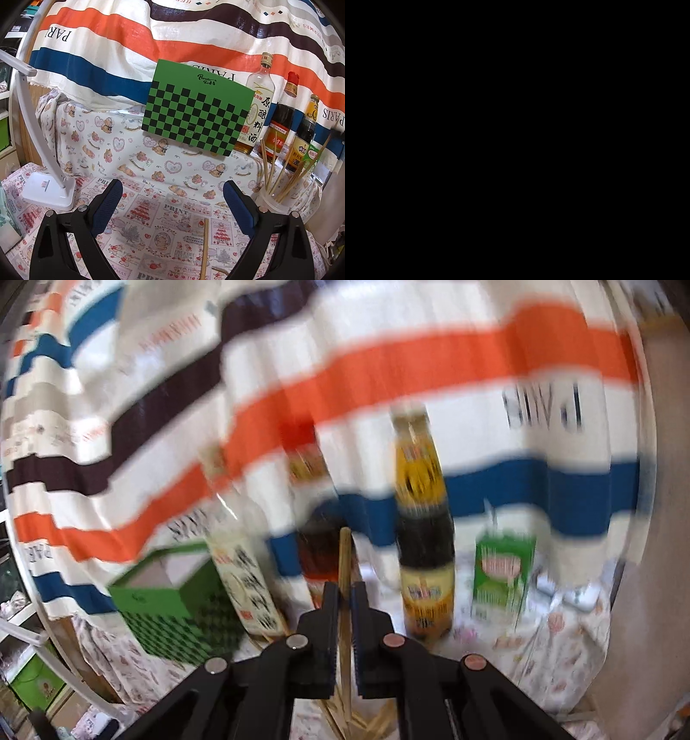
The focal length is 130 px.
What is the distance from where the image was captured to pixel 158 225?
8.49 inches

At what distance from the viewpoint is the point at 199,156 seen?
0.865ft

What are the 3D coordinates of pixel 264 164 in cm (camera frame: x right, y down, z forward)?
(20.1, 4.6, 23.3)

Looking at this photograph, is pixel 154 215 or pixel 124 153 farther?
pixel 124 153

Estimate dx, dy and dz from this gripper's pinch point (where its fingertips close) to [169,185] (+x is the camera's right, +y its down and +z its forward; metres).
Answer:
(-0.004, 0.064, 0.173)

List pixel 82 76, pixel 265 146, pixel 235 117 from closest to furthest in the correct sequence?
pixel 235 117
pixel 82 76
pixel 265 146

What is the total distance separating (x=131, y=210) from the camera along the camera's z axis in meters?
0.228

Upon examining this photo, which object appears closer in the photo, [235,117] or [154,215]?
[235,117]

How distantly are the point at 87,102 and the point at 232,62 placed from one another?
0.386m

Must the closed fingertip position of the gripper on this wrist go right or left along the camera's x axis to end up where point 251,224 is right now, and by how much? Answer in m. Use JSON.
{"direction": "right", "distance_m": 0.047}

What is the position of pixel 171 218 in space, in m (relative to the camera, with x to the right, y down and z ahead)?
(-0.001, 0.152, 0.240)

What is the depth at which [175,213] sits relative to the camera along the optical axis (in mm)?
254

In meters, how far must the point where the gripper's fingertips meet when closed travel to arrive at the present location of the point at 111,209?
0.067

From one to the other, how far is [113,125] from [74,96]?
134 millimetres

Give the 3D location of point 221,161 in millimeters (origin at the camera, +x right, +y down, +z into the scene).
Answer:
(103, 37, 263)

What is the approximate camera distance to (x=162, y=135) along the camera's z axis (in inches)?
9.42

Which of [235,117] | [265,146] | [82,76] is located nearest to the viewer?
[235,117]

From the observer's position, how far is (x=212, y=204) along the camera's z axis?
12.14 inches

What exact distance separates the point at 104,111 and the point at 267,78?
1.271 feet

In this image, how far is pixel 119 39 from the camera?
0.200m

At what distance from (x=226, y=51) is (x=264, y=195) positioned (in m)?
0.357

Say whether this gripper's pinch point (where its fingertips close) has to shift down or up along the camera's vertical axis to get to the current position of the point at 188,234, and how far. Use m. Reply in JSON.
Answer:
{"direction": "down", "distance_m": 0.138}

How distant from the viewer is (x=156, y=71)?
0.196m

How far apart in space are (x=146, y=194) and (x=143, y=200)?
2.3 cm

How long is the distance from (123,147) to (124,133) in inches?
1.25

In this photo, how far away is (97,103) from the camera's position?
267mm
